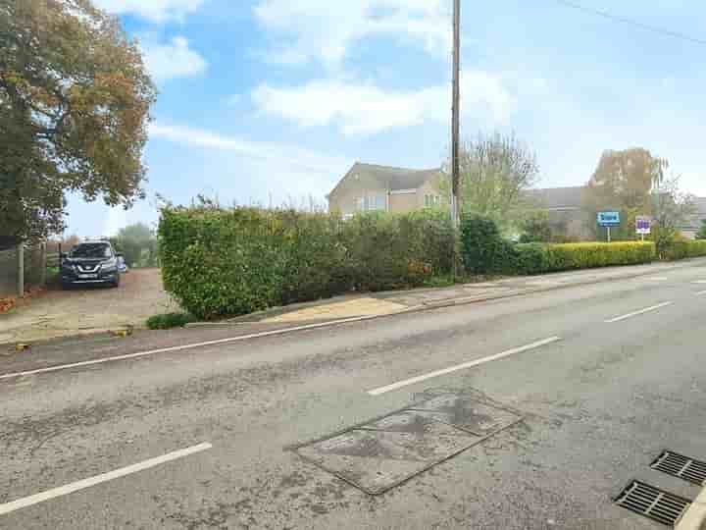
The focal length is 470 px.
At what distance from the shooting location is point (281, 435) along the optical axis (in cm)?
417

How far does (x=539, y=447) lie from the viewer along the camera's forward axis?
397 cm

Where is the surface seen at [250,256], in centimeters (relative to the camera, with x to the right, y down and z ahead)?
(-244, -20, 1107)

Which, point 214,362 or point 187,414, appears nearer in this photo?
point 187,414

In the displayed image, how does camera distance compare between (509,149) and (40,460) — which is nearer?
(40,460)

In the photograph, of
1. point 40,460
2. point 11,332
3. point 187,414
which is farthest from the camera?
point 11,332

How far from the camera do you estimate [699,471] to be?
11.9 feet

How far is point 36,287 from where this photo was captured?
18.2 metres

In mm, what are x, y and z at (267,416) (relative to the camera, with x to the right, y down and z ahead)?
(-849, 1499, 4609)

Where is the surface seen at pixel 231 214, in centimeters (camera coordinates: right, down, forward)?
(-287, -120, 1102)

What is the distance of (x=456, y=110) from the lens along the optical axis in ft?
52.9

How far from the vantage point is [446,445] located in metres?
3.99

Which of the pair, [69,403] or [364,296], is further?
[364,296]

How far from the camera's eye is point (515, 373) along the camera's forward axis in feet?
19.7

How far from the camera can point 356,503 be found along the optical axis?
3.11 m

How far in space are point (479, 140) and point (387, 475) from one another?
32.4 meters

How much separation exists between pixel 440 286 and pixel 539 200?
24446 mm

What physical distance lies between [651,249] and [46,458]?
34.8 m

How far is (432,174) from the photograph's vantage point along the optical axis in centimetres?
5034

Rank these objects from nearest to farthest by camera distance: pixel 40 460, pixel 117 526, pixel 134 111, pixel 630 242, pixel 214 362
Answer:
pixel 117 526 < pixel 40 460 < pixel 214 362 < pixel 134 111 < pixel 630 242

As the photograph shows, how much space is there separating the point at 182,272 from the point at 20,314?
228 inches

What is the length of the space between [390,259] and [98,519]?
11.9m

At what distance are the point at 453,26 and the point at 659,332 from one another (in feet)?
40.3
